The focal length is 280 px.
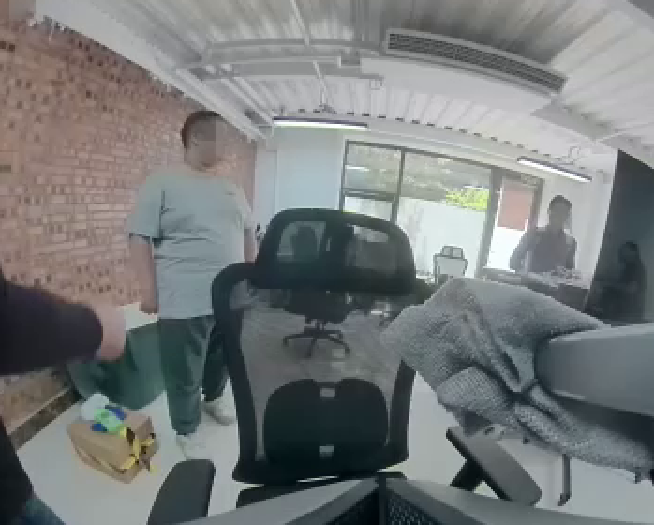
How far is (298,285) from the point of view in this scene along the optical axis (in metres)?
0.555

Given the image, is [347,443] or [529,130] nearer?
[347,443]

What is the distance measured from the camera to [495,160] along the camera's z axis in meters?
3.618

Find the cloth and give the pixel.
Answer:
[488,357]

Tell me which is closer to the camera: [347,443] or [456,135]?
[347,443]

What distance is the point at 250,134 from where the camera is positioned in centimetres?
377.3

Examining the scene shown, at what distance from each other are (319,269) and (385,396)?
335 mm

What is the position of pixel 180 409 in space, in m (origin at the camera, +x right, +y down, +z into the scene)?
(-0.724, 0.655, 1.188)

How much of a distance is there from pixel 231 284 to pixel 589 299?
3.712 ft

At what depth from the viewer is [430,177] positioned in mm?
3879

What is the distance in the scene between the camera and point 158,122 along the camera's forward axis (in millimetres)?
2253

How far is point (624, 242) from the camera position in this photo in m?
0.699

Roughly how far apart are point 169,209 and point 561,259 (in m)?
2.440

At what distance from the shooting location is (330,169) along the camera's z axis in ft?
13.173

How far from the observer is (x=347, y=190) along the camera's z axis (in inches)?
161.42

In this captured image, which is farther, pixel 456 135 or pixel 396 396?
pixel 456 135

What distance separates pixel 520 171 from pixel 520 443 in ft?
12.678

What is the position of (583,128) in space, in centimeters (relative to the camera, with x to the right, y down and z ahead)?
(241.3, -151.3, 208.8)
